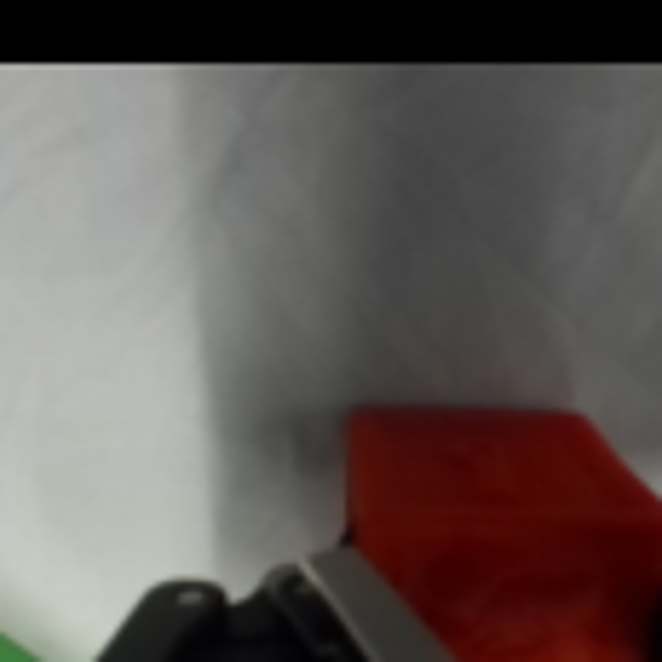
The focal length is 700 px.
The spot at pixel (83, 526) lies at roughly seventeen centimetres from the camera.
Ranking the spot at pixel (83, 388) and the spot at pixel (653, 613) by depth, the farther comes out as the spot at pixel (83, 388).
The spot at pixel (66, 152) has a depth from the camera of fifteen centimetres.
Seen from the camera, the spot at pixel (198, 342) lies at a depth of fifteen centimetres.
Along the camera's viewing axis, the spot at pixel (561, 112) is fourteen centimetres out.
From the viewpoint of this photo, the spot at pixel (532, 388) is fifteen centimetres away.
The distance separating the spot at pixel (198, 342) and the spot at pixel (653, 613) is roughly ten centimetres.
